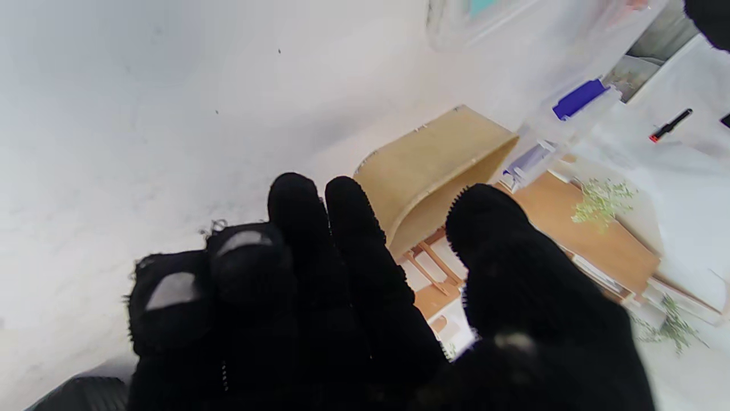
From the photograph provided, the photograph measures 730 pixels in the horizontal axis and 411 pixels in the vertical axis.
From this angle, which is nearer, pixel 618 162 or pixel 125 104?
pixel 125 104

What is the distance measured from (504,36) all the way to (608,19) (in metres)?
0.259

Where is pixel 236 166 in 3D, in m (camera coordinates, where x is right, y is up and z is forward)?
(-0.064, 0.024, 0.169)

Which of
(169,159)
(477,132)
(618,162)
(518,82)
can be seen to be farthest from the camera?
(618,162)

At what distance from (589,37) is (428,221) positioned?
0.336m

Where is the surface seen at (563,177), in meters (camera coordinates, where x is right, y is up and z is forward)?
(0.569, 0.090, 0.842)

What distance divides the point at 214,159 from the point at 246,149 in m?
0.017

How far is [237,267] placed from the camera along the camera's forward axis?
0.062 m

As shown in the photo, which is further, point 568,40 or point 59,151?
point 568,40

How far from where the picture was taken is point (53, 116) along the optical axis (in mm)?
102

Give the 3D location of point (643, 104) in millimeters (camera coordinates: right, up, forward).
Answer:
(806, 297, 857)

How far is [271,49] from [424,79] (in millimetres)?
129

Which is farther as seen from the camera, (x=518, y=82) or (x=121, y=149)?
(x=518, y=82)

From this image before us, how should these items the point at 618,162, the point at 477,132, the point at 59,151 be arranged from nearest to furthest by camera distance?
the point at 59,151 < the point at 477,132 < the point at 618,162

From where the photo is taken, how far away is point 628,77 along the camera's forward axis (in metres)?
0.861

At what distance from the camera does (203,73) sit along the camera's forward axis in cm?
12.4

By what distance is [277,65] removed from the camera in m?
0.143

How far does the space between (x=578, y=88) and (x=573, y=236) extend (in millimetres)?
421

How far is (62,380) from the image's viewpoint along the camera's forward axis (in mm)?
199

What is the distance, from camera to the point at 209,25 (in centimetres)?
11.3

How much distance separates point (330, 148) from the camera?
0.212m

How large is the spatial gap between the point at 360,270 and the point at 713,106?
1.209 meters

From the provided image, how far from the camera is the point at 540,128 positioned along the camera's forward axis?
486 mm
